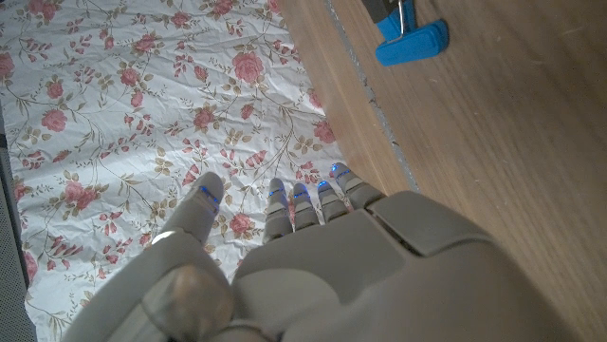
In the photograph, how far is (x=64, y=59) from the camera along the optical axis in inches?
23.87

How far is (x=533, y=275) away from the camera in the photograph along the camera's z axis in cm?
15.6

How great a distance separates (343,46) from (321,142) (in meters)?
0.253

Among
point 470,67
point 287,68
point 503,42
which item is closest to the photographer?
point 503,42

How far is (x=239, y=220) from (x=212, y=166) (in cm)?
14.7

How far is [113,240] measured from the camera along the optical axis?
506 millimetres

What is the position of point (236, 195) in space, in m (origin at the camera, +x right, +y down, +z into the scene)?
(-0.152, 0.043, 0.518)

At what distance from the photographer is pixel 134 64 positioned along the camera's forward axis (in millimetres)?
588

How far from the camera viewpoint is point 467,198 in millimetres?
188

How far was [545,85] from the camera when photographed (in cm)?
10.8

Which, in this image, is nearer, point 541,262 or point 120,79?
point 541,262

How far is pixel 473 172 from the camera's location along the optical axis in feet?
0.562

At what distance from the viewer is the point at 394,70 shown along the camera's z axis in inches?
8.57

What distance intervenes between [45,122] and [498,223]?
95.3 cm

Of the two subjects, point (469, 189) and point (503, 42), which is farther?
point (469, 189)

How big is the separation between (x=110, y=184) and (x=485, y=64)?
739 millimetres

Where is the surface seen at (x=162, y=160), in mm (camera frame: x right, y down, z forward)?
(-350, -38, 546)

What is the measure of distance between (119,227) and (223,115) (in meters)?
0.353

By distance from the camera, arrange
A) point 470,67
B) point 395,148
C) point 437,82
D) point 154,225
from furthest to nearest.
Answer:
1. point 154,225
2. point 395,148
3. point 437,82
4. point 470,67

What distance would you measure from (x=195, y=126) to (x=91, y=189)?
30.7 centimetres

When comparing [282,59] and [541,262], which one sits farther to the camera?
[282,59]

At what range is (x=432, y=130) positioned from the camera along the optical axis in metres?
0.198

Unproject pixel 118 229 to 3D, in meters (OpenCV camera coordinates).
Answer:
(-0.435, 0.118, 0.511)
